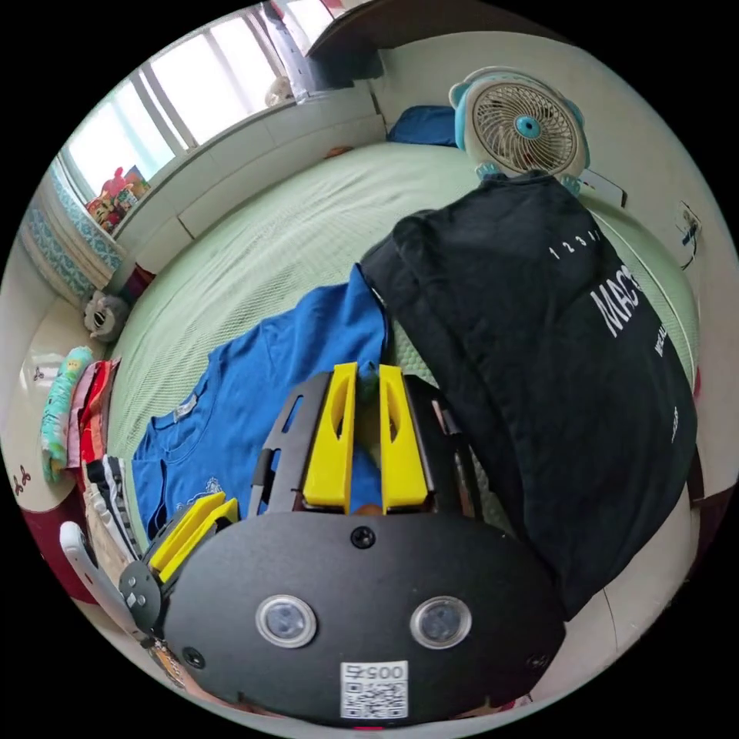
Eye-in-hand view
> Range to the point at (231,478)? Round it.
~20 cm.
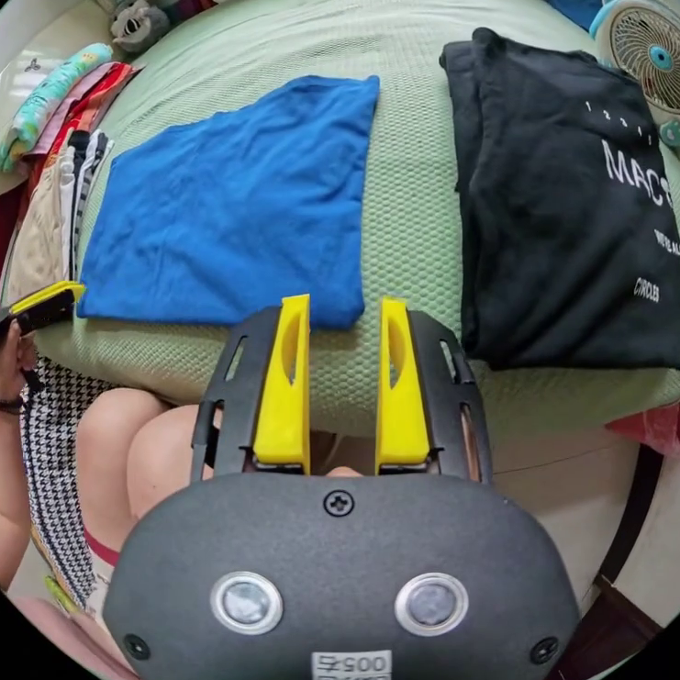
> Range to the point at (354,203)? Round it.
~22 cm.
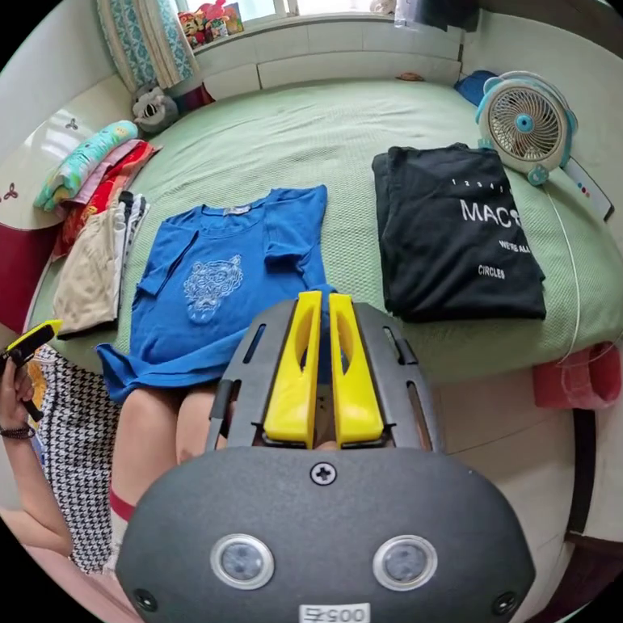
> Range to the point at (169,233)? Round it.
~48 cm.
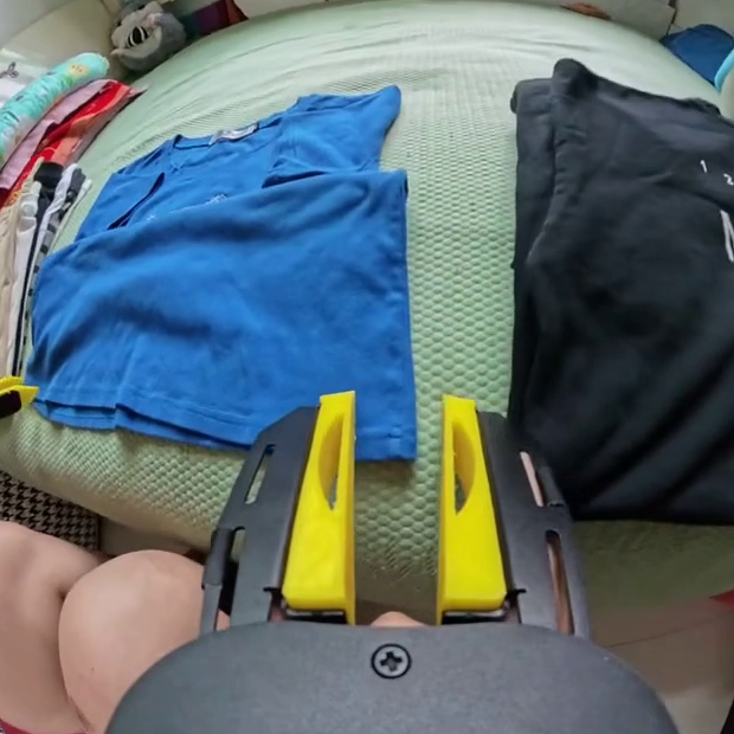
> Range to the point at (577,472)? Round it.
~11 cm.
